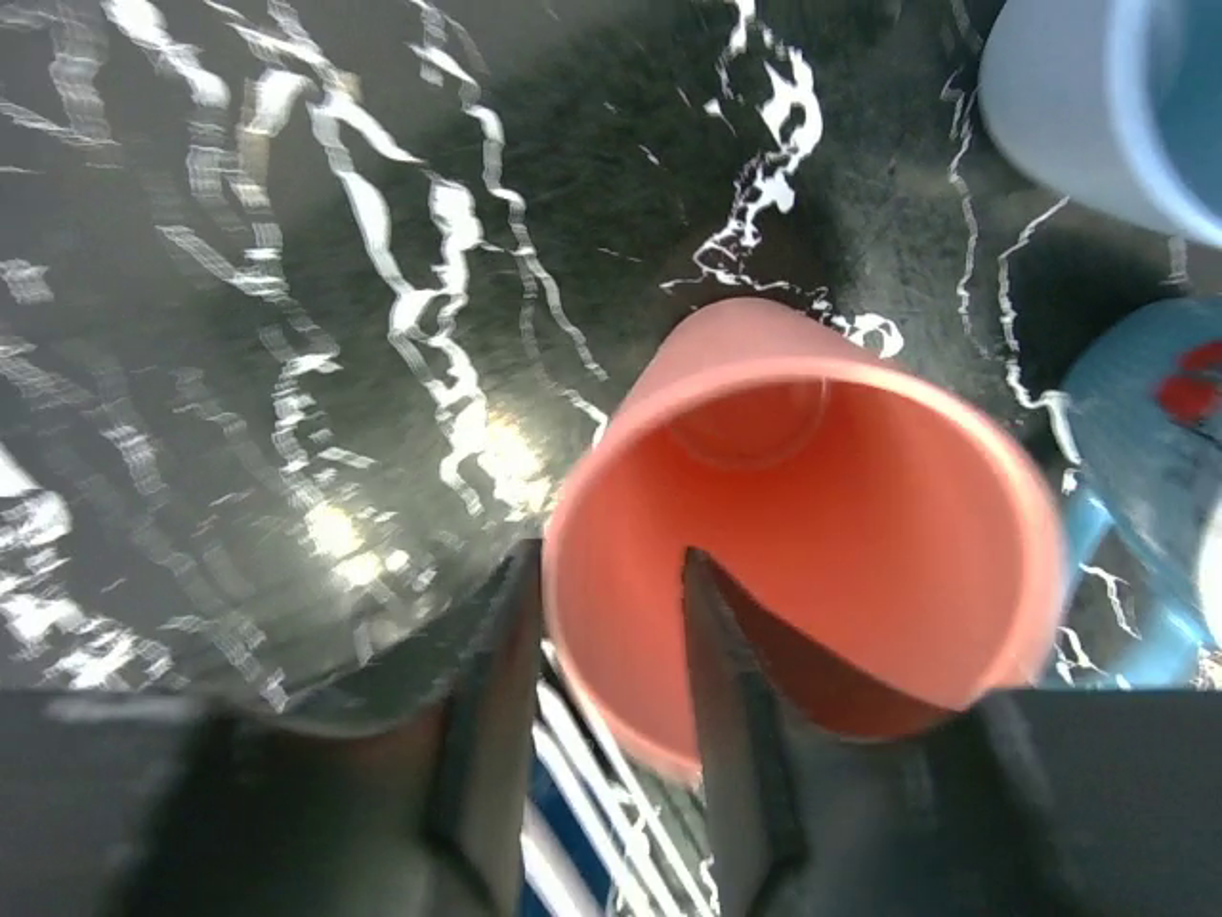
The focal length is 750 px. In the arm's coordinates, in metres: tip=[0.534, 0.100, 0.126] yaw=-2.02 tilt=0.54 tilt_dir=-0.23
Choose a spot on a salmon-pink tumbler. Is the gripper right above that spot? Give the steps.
Salmon-pink tumbler: pixel (863, 501)
Spot straight below the gripper: (622, 522)
Error right in the image ≈ 0.059 m
Error up in the image ≈ -0.006 m (measured in the arm's xy plane; from this camera angle, the point appears above the landing spot)
Image right, in the arm's axes = (cos(yaw), sin(yaw)) = (cos(-2.02), sin(-2.02)) = (-0.434, -0.901)
Image up, in the arm's axes = (-sin(yaw), cos(yaw)) = (0.901, -0.434)
Move = error right × image right + error up × image up = 0.059 × (-0.434, -0.901) + (-0.006) × (0.901, -0.434) = (-0.031, -0.051) m
New position = tip + move = (0.534, 0.100) + (-0.031, -0.051) = (0.503, 0.049) m
Length of the move = √((-0.031)² + (-0.051)²) = 0.060 m
Lined up (within 0.02 m)? 0.060 ≥ 0.02, so no
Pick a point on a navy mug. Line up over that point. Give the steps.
Navy mug: pixel (1142, 390)
Spot straight below the gripper: (622, 522)
Error right in the image ≈ 0.123 m
Error up in the image ≈ 0.024 m
Image right, in the arm's axes = (cos(yaw), sin(yaw)) = (cos(-2.02), sin(-2.02)) = (-0.434, -0.901)
Image up, in the arm's axes = (-sin(yaw), cos(yaw)) = (0.901, -0.434)
Move = error right × image right + error up × image up = 0.123 × (-0.434, -0.901) + 0.024 × (0.901, -0.434) = (-0.032, -0.121) m
New position = tip + move = (0.534, 0.100) + (-0.032, -0.121) = (0.502, -0.021) m
Length of the move = √((-0.032)² + (-0.121)²) = 0.125 m
Lined up already (within 0.02 m)? 0.125 ≥ 0.02, so no
